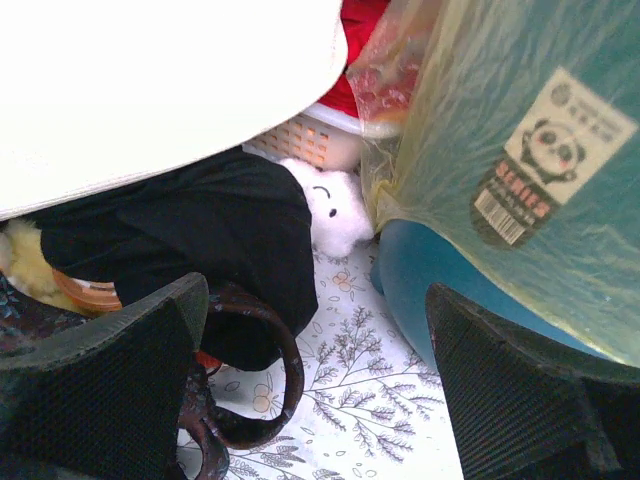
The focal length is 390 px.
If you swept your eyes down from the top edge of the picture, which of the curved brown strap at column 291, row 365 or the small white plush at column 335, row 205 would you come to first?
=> the small white plush
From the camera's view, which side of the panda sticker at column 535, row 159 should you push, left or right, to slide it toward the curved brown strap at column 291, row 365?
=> right
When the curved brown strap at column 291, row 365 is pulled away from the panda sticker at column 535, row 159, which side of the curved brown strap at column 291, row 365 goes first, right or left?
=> left
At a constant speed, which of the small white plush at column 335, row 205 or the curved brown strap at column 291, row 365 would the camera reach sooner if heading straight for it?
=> the curved brown strap
